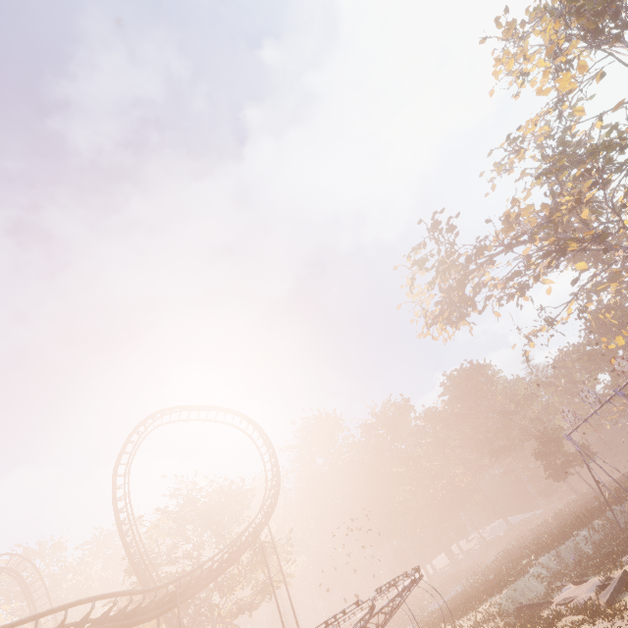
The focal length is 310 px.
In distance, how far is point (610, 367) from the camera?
49.7 m

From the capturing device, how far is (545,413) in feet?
184

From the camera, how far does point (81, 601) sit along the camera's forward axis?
14508mm

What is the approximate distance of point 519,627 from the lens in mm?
16250

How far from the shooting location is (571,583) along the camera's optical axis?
18.5 meters

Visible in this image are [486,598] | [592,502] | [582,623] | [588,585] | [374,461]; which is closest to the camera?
[582,623]

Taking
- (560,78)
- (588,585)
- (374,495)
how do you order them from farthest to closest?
(374,495), (560,78), (588,585)

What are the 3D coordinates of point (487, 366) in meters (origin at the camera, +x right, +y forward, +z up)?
(34.83, 63.16, -10.56)

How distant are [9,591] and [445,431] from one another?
8835 centimetres

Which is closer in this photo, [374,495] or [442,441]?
[374,495]

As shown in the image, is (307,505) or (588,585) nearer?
(588,585)

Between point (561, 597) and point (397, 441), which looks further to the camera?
point (397, 441)

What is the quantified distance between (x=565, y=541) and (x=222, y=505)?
31090 millimetres

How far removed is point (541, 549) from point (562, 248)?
25714mm

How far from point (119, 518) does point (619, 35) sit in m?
55.9

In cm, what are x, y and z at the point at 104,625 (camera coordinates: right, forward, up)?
(-1017, 1525, -1513)

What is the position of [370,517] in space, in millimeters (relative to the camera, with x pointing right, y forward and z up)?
(11438, 63656, -41277)

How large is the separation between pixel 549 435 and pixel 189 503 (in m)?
46.0

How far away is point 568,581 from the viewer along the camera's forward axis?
19.6 meters

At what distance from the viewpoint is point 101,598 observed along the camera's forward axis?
15117 millimetres

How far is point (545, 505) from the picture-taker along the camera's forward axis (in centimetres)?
7012

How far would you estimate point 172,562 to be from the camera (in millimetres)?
27891

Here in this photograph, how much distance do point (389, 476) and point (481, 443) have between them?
21.1m
